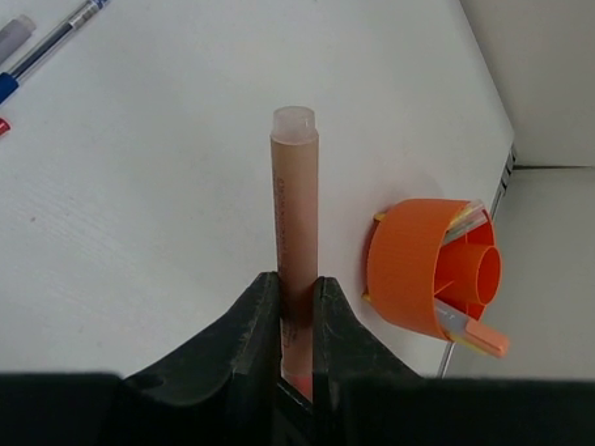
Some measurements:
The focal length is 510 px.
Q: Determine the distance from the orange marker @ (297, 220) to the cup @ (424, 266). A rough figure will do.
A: 15in
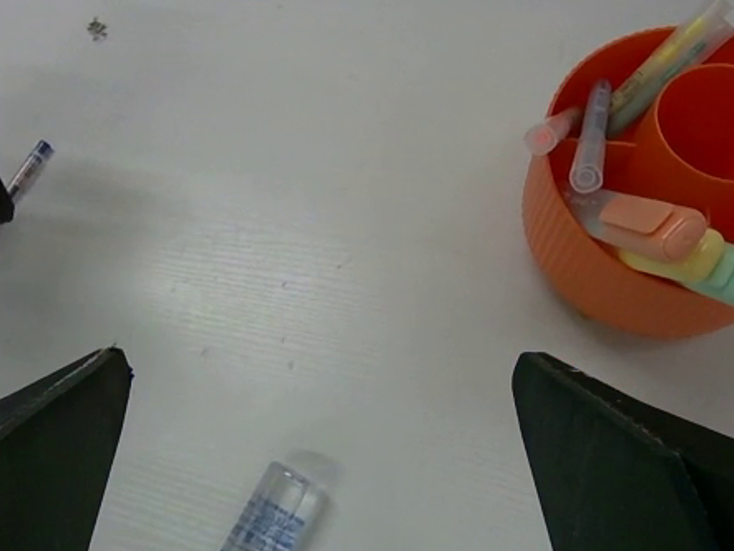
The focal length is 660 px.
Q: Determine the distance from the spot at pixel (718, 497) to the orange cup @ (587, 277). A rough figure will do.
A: 10in
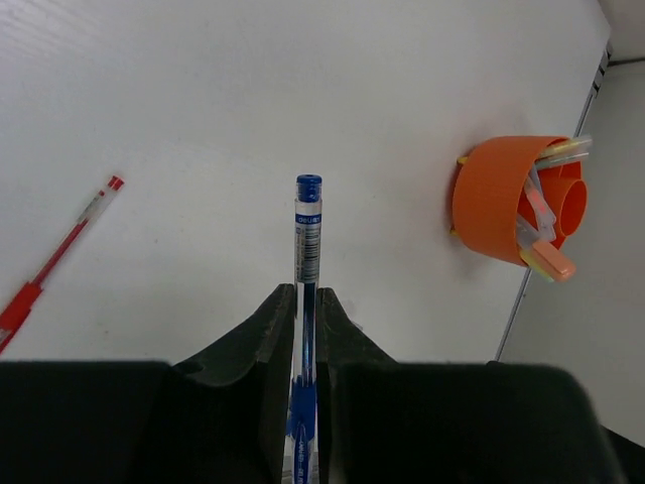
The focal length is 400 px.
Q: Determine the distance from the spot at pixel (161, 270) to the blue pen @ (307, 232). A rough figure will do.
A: 8in
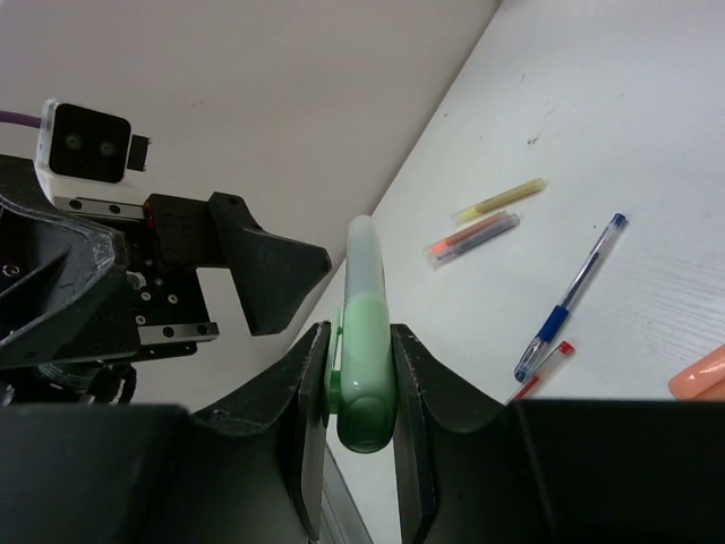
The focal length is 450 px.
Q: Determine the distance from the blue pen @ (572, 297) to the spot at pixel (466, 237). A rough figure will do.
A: 7in
